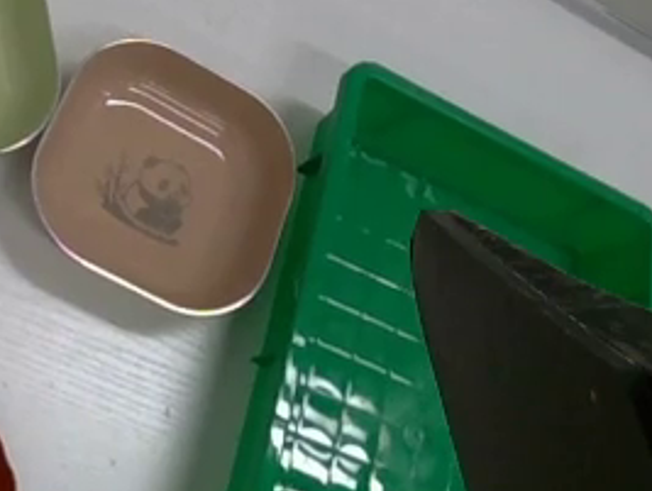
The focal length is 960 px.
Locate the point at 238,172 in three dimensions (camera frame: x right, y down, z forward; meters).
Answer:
(-0.053, -0.044, 0.572)

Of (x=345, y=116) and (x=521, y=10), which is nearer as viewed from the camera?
(x=345, y=116)

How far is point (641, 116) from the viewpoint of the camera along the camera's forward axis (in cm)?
78.7

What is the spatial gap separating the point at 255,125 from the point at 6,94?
148 millimetres

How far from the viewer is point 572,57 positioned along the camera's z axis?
76.7cm

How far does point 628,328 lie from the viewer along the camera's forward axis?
0.337ft

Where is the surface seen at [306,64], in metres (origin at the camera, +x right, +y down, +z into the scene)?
(-0.013, -0.119, 0.629)

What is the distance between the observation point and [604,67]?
30.77 inches

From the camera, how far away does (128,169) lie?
0.54m

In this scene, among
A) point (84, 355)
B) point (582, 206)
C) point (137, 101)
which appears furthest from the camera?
point (582, 206)

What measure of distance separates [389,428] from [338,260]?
101mm

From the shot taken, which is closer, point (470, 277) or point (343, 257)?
point (470, 277)

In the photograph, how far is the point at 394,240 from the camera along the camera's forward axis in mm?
622

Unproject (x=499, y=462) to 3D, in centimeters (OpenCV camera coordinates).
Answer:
(2.0, 2.6, 12.5)

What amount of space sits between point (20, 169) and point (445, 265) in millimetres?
409

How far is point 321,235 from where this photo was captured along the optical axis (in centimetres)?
53.9

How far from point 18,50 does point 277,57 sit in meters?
0.18

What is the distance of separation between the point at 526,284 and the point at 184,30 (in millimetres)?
503

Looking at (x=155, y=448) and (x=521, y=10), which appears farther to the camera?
(x=521, y=10)

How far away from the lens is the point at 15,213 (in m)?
0.50

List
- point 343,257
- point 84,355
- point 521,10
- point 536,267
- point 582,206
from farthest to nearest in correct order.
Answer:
point 521,10 > point 582,206 > point 343,257 > point 84,355 > point 536,267

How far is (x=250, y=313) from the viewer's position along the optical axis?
1.828 feet

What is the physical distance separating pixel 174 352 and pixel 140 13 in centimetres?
20.9
